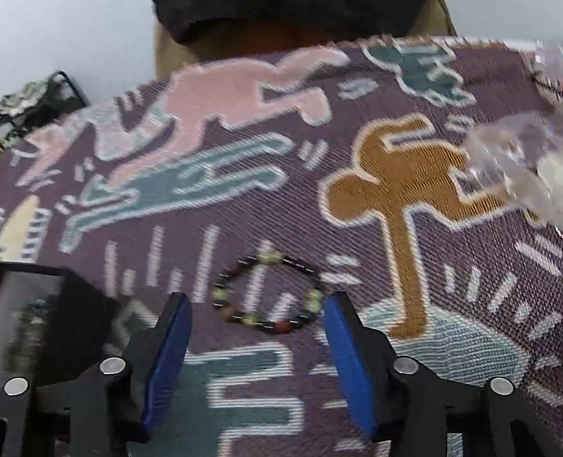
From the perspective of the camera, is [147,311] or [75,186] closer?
[147,311]

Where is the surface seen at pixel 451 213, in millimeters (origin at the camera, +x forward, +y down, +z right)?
(218, -10, 120)

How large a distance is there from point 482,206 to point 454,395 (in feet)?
0.602

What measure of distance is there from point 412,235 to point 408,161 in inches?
2.69

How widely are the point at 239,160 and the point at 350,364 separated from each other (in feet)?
0.750

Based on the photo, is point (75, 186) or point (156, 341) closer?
point (156, 341)

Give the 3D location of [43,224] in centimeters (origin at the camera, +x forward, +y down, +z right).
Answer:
(30.6, -0.2, -26.0)

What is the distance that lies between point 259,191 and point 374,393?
0.206m

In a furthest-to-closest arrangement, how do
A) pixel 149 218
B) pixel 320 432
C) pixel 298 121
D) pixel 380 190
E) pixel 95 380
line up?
1. pixel 298 121
2. pixel 149 218
3. pixel 380 190
4. pixel 320 432
5. pixel 95 380

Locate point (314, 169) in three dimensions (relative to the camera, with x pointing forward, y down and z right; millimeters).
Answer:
(266, -47, 26)

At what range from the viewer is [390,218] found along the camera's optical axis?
227 millimetres

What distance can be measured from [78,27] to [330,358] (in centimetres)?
181.4

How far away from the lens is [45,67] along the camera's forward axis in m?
1.368

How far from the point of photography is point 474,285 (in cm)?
18.7

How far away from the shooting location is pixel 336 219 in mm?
236

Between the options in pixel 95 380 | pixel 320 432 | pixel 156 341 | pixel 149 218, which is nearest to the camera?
pixel 95 380

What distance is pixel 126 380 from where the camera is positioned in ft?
0.236

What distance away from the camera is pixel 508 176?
0.587 feet

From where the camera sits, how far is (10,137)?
150.0 centimetres

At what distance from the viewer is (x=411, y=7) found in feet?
1.293

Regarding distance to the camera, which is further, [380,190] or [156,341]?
[380,190]

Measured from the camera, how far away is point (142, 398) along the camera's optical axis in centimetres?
6.8

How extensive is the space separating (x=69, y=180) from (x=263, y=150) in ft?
0.776
